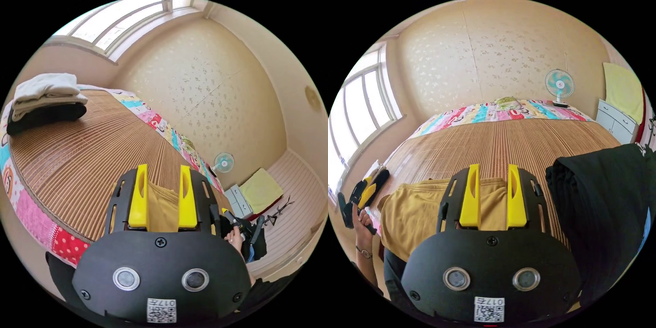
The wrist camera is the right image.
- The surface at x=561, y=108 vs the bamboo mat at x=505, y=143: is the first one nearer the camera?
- no
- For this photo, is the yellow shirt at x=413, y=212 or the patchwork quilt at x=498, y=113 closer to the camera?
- the yellow shirt
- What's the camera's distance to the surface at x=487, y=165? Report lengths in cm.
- about 41.2 centimeters
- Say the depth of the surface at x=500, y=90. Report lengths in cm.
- about 121.6 centimeters
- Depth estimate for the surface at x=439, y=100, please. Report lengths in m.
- about 1.324 meters
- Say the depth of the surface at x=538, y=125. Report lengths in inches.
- about 24.8 inches
